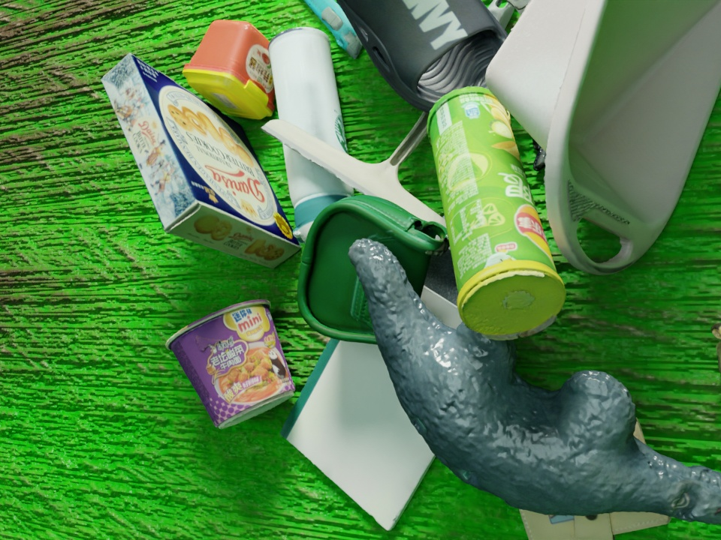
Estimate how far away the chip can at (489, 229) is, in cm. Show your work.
Edges: (469, 87), (519, 336)
True size across the view ~ 19.4 cm
Apparent size = sqrt((519 - 469)**2 + (336 - 87)**2) = 254 px
Focal length ~ 690 px
Depth = focal length * true size / apparent size = 690 * 19.4 / 254 = 52.7 cm
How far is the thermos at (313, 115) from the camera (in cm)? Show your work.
Edges: (275, 36), (304, 240)
True size across the view ~ 21.0 cm
Apparent size = sqrt((304 - 275)**2 + (240 - 36)**2) = 206 px
Depth = focal length * true size / apparent size = 690 * 21.0 / 206 = 70.3 cm
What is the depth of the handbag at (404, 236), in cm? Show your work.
Edges: (394, 203), (332, 338)
True size across the view ~ 12.9 cm
Apparent size = sqrt((394 - 332)**2 + (338 - 203)**2) = 149 px
Depth = focal length * true size / apparent size = 690 * 12.9 / 149 = 59.7 cm
